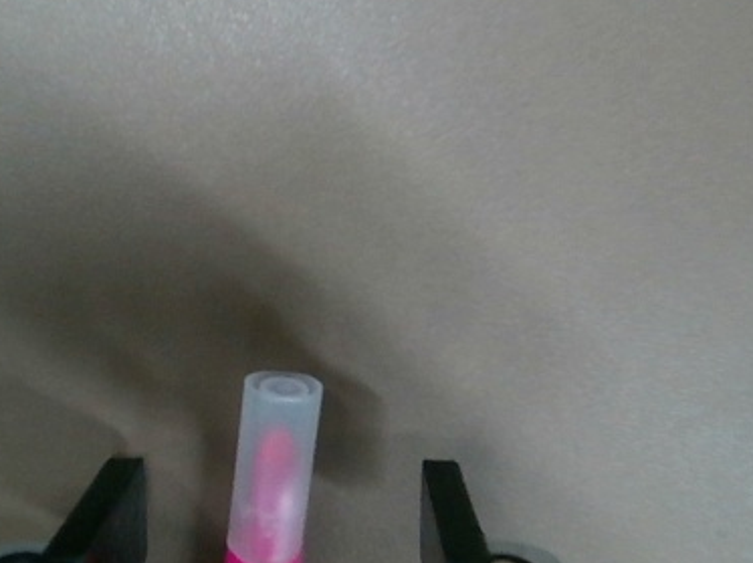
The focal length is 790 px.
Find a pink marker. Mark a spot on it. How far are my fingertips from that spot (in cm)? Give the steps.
Where the fingertips would meet: at (282, 500), depth ≈ 16.4 cm
Pink marker: at (281, 402), depth ≈ 14.1 cm
Forward = object depth − fingertip depth = 14.1 − 16.4 = -2.3 cm
Right of the fingertips ≈ 0.1 cm
Down from the fingertips ≈ -2.6 cm
Total distance = √(forward² + right² + down²) = √((-2.3)² + 0.1² + (-2.6)²) = 3.5 cm
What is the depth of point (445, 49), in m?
0.151
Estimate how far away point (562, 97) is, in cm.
15.7
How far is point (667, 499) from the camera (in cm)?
18.0
